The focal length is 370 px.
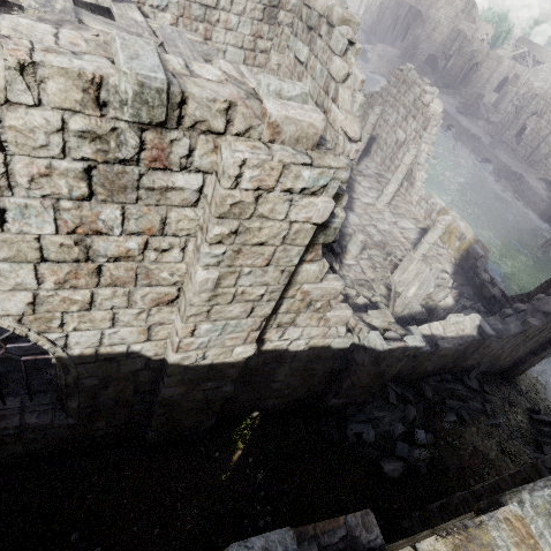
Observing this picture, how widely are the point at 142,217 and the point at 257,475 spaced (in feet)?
22.7

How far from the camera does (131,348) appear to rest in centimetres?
559

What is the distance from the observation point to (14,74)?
280cm

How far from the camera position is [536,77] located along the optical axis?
75.0 metres

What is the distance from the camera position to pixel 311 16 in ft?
35.4

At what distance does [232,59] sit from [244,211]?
1050 centimetres

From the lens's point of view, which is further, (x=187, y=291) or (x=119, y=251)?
(x=187, y=291)

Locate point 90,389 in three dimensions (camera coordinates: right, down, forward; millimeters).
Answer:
(-2985, 1862, 6062)

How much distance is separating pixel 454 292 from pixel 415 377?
483cm

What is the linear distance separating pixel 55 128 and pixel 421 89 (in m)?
21.0

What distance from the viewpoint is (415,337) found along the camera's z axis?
8363 millimetres

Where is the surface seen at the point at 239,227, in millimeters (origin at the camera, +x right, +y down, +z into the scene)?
(-380, -502, 4054)

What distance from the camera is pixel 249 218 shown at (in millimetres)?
4004

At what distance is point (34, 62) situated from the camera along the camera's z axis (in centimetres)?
278

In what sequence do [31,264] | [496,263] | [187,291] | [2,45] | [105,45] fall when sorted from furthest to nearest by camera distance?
[496,263] > [187,291] > [31,264] > [105,45] > [2,45]

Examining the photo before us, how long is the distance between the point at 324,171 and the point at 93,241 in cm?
250

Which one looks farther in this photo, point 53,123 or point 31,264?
point 31,264

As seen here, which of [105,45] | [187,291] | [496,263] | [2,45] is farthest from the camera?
[496,263]

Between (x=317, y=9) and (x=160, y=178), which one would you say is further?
(x=317, y=9)

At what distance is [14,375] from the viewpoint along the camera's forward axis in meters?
7.80

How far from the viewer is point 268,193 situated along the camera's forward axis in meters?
3.83

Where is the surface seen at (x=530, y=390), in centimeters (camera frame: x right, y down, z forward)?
(1157, 521, 1569)

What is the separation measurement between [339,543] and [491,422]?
12.0 m
